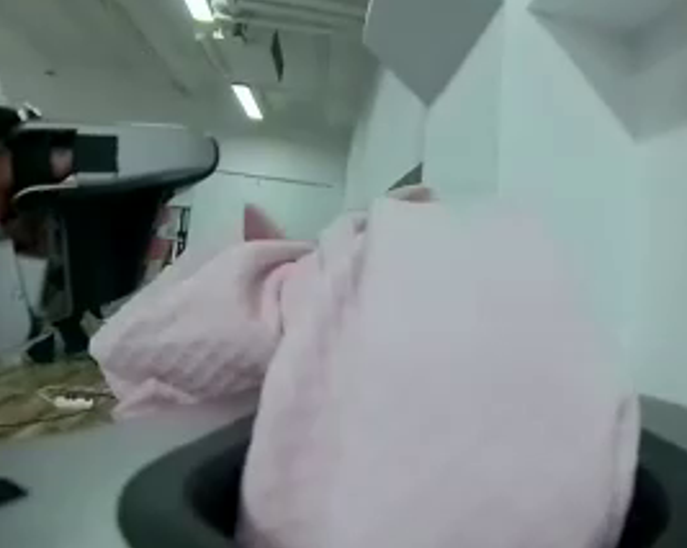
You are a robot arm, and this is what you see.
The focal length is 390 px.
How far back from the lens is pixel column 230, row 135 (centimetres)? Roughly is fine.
Depth: 507 cm.
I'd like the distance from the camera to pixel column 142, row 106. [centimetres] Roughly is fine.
466 cm from the camera.
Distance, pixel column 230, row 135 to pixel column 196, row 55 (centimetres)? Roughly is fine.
Best guess: 122 cm.
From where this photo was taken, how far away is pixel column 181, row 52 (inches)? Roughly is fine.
About 158 in.
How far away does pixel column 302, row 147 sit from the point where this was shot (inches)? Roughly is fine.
It's about 202 in away.
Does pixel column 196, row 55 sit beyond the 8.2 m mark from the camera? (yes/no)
no
